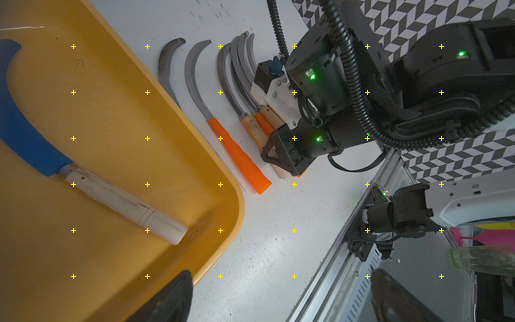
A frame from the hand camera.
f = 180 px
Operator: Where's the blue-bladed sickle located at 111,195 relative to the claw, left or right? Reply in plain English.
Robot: For the blue-bladed sickle located at 111,195, it's left.
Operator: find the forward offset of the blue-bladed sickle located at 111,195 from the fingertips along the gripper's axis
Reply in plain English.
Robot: 94 mm.
